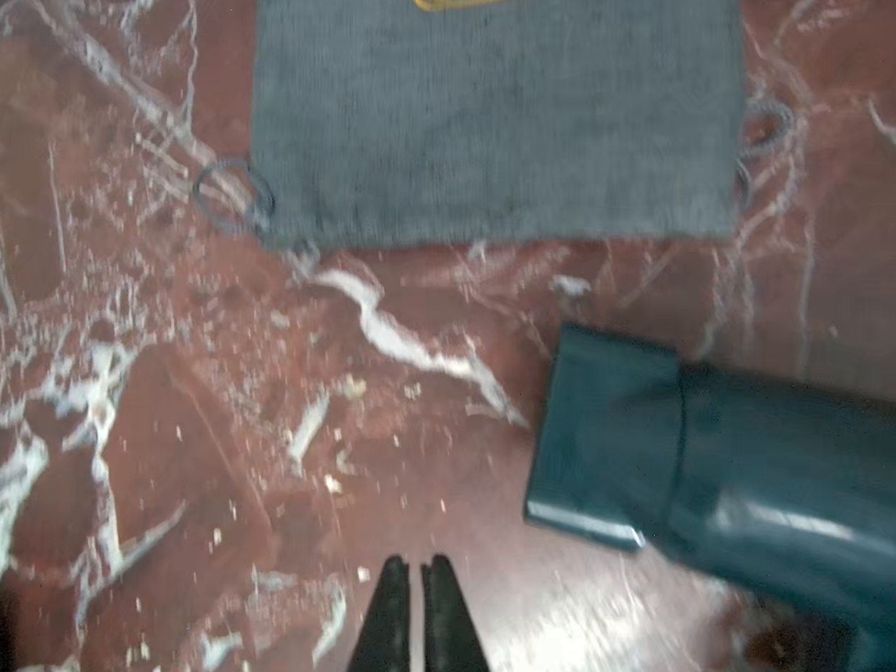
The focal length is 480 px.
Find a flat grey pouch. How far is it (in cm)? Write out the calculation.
Pixel: (496, 95)
Edges: (254, 68), (744, 68)
Span in the image = 744 - 254 = 490 px
True span: about 20.6 cm
Depth = focal length * true span / span in the image = 480 * 20.6 / 490 = 20.2 cm
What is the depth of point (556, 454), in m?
0.165
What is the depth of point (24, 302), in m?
0.262
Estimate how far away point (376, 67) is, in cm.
22.2
